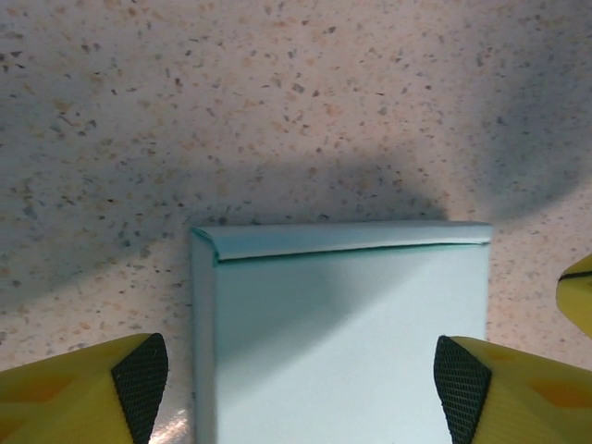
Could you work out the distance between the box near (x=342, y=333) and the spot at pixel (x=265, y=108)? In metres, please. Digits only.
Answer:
0.08
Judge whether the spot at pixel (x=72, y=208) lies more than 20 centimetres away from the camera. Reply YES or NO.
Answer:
NO
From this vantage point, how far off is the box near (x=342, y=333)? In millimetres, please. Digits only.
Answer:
110
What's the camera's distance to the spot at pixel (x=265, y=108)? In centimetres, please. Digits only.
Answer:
14
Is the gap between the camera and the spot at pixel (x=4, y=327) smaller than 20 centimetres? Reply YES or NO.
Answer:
YES
